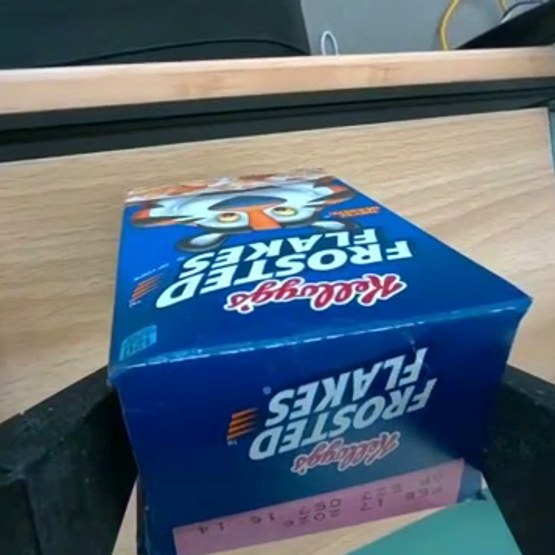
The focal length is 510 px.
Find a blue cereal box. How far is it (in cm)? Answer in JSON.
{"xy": [288, 342], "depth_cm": 7.9}
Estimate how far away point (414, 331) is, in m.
0.08
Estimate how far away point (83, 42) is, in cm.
55.5
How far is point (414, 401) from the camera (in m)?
0.09
